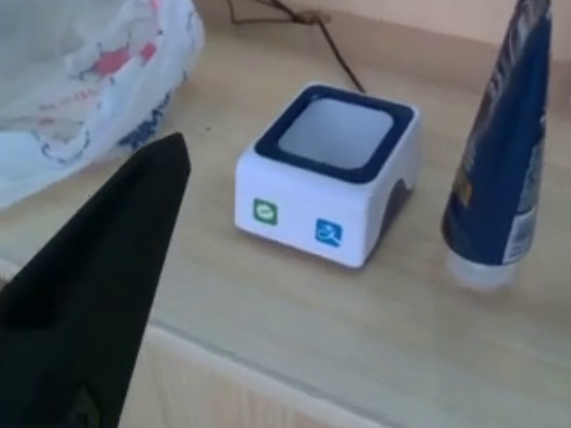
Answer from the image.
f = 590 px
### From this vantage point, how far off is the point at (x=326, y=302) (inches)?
approximately 14.6 inches

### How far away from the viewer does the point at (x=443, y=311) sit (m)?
approximately 0.359 metres

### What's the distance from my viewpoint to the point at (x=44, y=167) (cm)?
approximately 45.5 centimetres

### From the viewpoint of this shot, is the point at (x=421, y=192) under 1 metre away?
yes

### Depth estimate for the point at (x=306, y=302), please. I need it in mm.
approximately 372 millimetres

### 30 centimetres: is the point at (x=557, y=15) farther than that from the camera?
yes

